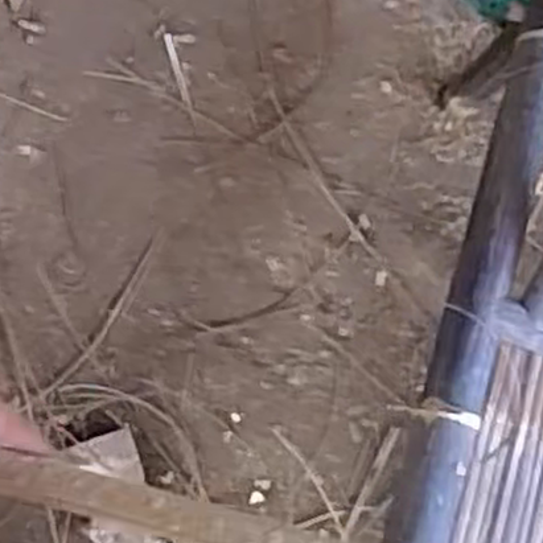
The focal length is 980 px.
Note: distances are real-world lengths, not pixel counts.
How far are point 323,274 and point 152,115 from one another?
36.4 cm

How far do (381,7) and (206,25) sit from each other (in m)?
0.303

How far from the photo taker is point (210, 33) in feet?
5.222

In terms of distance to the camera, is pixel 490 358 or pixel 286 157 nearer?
pixel 490 358

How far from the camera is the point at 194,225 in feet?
4.898

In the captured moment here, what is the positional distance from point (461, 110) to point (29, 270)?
0.741 m

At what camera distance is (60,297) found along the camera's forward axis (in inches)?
55.33

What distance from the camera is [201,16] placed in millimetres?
1594

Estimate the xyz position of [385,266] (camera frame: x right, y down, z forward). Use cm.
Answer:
(17.2, -0.9, 156.2)

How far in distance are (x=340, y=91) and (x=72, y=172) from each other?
18.01 inches

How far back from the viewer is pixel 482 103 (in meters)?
1.595

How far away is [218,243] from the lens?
4.907 ft

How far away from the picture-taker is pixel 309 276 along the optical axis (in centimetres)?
153.1

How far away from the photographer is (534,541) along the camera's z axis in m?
1.196

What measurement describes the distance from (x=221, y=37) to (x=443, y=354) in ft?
2.233

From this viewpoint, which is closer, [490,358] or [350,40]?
[490,358]

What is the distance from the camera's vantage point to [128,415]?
1.397 metres

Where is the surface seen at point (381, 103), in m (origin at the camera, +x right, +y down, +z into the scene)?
(0.174, -0.274, 1.627)

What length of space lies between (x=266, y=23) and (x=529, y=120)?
48.7 cm

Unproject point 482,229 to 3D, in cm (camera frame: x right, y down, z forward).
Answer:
(25.8, -5.4, 126.8)
